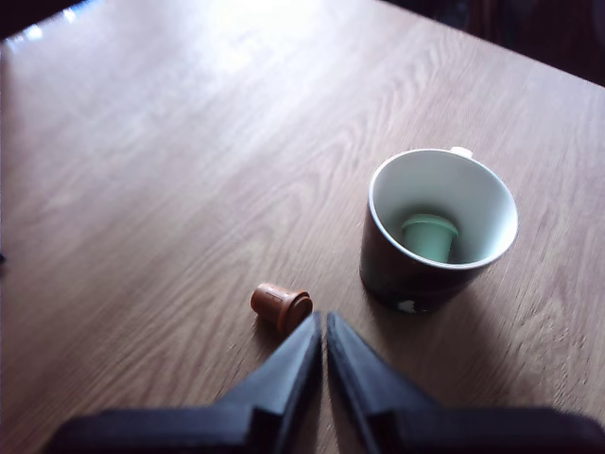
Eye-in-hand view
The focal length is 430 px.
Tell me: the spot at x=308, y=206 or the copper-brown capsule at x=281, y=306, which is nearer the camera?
The copper-brown capsule at x=281, y=306.

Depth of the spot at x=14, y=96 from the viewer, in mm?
Around 380 millimeters.

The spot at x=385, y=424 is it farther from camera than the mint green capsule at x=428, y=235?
Nope.

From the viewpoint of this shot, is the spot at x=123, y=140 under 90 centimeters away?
Yep.

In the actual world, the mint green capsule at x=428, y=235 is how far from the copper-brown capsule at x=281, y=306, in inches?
Around 4 inches.

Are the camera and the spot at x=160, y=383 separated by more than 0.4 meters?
Nope.

